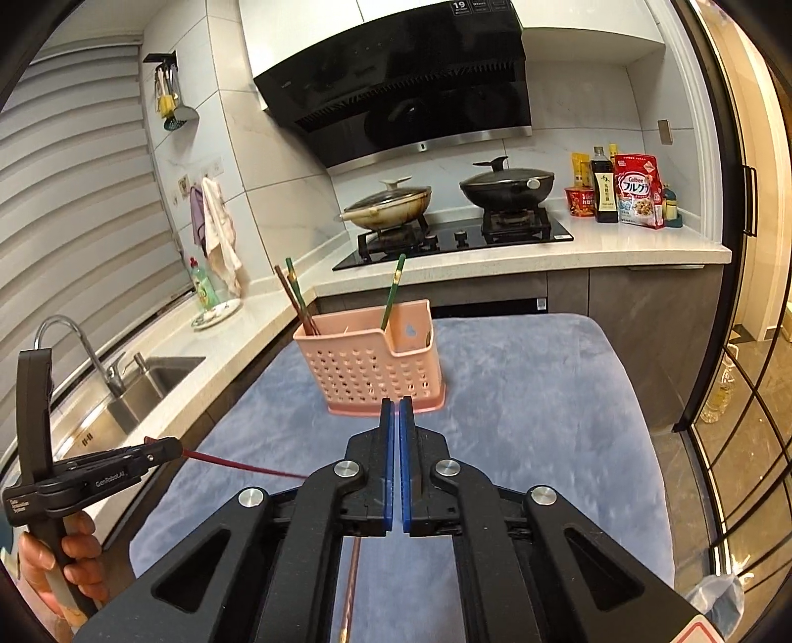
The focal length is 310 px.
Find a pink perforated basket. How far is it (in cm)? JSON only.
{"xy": [366, 375], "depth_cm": 41.5}
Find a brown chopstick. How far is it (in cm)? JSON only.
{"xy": [350, 589], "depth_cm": 22.4}
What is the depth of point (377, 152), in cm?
111.2
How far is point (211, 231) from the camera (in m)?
0.858
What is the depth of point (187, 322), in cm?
101.4
